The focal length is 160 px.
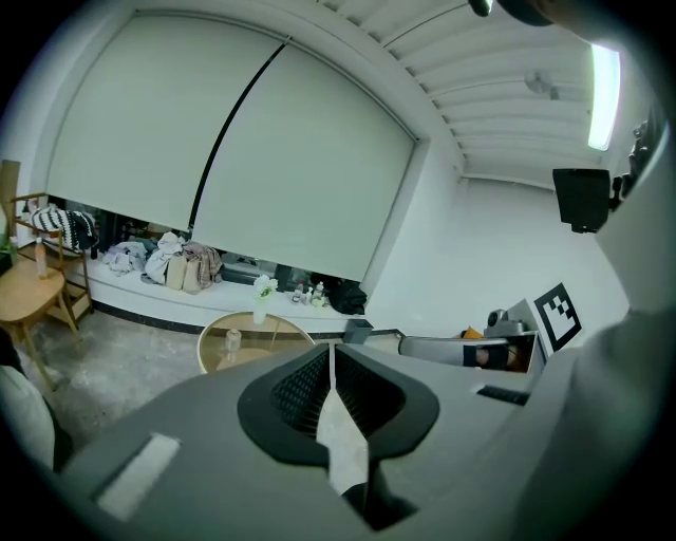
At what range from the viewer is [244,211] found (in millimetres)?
1092

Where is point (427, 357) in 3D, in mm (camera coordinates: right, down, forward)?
(84, 83, 123)

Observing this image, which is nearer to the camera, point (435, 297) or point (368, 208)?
point (368, 208)

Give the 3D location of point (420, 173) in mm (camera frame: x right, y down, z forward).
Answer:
(975, -1062, 1548)

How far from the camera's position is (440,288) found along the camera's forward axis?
6.895ft

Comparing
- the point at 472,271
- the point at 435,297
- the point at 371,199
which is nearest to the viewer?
the point at 371,199

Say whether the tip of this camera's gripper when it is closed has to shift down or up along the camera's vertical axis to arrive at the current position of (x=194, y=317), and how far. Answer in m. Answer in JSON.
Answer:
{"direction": "down", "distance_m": 0.331}

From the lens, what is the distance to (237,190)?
1016 millimetres

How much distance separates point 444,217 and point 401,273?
1115mm

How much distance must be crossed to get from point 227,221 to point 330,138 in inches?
43.51

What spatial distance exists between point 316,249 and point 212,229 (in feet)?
2.91

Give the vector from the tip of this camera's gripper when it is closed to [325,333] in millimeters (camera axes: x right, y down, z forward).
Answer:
(-111, 667, 1539)

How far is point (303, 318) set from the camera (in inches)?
56.65

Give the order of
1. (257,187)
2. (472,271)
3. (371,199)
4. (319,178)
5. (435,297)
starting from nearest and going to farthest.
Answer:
1. (257,187)
2. (319,178)
3. (371,199)
4. (472,271)
5. (435,297)

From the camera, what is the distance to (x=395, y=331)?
2.37 metres

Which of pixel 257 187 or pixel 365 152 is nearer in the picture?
pixel 257 187

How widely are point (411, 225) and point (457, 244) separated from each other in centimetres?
98.8

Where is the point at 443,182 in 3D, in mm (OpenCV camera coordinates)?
(1465, -1152, 1789)

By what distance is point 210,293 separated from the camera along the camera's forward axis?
1006 mm

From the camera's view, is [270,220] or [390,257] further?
[390,257]

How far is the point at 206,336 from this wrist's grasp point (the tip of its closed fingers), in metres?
0.87

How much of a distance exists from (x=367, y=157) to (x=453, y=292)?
2.07 metres

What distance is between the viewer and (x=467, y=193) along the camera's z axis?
6.429 ft

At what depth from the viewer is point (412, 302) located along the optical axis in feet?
7.52

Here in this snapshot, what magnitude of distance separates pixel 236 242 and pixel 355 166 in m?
1.27

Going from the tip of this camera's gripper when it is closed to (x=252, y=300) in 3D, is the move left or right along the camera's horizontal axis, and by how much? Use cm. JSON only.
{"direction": "left", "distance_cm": 66.8}

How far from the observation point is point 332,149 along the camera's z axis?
1233 millimetres
